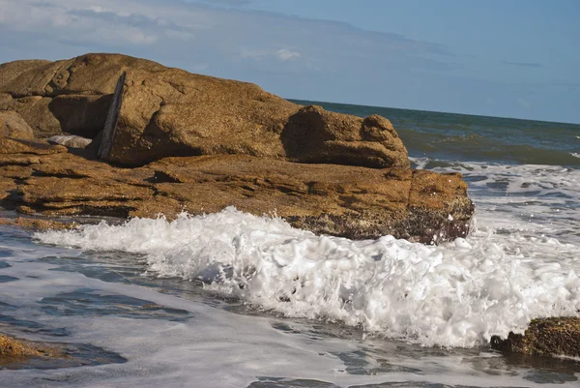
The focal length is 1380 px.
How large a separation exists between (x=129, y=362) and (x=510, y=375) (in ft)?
7.06

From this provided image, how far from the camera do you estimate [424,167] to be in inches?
1549

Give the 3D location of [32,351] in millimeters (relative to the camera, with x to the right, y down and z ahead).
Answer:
(-1246, 762, 6674)

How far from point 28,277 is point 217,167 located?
672cm

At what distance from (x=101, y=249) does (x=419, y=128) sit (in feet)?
172

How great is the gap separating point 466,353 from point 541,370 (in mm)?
564

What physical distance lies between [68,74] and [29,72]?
1.51 metres

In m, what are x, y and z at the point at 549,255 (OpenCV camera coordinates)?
(2.88, 0.69, 15.30)

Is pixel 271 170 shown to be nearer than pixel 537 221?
Yes

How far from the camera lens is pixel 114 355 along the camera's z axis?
7.07 m

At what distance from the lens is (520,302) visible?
29.5ft

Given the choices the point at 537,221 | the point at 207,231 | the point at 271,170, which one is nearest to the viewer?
the point at 207,231

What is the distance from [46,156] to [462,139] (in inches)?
1502

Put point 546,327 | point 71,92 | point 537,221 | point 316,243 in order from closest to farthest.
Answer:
point 546,327 < point 316,243 < point 537,221 < point 71,92

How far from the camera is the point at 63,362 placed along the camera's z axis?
261 inches

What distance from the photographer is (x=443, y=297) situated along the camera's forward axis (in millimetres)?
9275

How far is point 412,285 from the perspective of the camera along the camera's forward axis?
31.0 ft

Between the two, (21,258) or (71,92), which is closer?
(21,258)

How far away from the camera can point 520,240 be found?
17312mm

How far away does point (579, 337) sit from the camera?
329 inches

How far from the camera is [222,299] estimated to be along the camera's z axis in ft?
32.8

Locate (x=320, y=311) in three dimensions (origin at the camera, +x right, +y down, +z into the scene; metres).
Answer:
(0.21, 0.80, 9.44)
